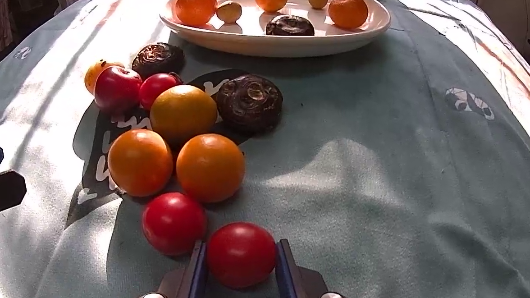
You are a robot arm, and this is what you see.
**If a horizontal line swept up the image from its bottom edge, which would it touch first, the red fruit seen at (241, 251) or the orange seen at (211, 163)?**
the red fruit

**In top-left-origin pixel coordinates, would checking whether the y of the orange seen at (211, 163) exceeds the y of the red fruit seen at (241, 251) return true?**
no

